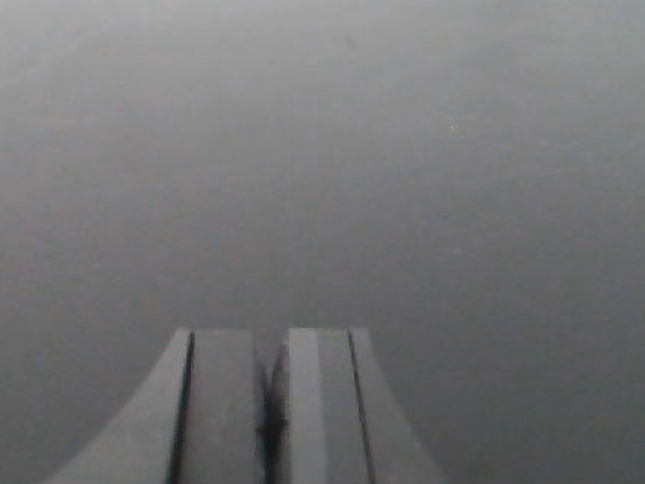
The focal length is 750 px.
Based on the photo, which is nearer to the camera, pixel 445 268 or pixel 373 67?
pixel 445 268

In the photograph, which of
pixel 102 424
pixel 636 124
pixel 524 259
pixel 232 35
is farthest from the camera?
pixel 232 35

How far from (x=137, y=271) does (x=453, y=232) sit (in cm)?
14.9

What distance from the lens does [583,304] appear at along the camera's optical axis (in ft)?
1.04

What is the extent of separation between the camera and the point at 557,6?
1.864 ft

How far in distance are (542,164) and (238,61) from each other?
0.746 ft

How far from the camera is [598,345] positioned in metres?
0.30

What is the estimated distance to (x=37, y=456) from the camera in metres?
0.26

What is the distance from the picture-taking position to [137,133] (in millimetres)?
442

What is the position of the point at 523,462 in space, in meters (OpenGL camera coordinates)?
(0.065, -0.072, -0.257)

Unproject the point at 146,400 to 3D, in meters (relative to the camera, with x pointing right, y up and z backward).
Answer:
(-0.022, -0.020, -0.095)

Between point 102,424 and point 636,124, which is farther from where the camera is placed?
point 636,124

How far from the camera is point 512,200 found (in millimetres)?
377

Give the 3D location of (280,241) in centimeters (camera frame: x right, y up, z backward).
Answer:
(-2.0, 0.0, -35.6)

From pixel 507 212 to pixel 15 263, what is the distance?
0.776 ft

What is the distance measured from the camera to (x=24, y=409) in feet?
0.92

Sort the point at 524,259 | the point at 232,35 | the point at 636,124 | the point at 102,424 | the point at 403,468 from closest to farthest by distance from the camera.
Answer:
the point at 403,468
the point at 102,424
the point at 524,259
the point at 636,124
the point at 232,35

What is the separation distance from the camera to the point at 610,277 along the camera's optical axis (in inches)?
13.01

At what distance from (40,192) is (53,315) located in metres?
0.10

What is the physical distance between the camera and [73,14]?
60.1 centimetres

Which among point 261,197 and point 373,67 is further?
point 373,67

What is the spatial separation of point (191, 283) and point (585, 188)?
0.20 meters

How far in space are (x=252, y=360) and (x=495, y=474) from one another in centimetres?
17.1
